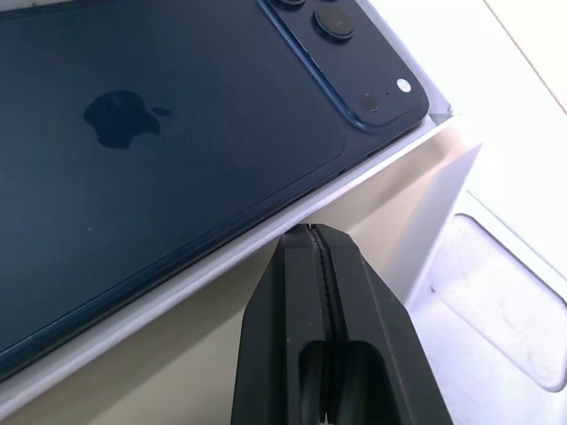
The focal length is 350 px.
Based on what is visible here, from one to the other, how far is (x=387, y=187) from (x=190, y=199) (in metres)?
0.09

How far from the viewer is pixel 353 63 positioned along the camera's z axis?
0.12 meters

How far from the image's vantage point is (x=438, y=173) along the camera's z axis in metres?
0.15

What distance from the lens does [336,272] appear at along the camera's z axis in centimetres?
7.0

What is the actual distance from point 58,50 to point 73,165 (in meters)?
0.03

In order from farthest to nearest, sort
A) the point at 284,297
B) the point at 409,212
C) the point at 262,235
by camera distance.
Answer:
1. the point at 409,212
2. the point at 262,235
3. the point at 284,297

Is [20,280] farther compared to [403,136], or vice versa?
[403,136]

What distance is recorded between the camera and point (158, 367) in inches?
3.50

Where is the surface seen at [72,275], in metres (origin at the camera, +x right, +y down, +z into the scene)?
(-0.042, 0.013, 0.071)

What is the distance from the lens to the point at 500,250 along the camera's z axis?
5.63 inches

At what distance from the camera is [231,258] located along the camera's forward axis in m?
0.09

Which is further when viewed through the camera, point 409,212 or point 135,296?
point 409,212

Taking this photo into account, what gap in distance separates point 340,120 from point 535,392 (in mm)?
116

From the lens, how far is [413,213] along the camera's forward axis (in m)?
0.14

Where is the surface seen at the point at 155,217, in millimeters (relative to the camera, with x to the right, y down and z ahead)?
(-28, 1, 80)

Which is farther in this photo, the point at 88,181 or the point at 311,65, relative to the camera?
the point at 311,65

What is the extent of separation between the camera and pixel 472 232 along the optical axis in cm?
14.3

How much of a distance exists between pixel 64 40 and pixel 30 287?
0.208 feet

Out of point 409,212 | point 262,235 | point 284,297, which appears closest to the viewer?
point 284,297

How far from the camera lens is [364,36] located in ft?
0.41

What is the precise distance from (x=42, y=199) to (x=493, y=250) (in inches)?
6.10

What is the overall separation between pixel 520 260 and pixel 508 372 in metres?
0.05

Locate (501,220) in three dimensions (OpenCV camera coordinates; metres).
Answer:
(0.097, 0.004, 0.150)
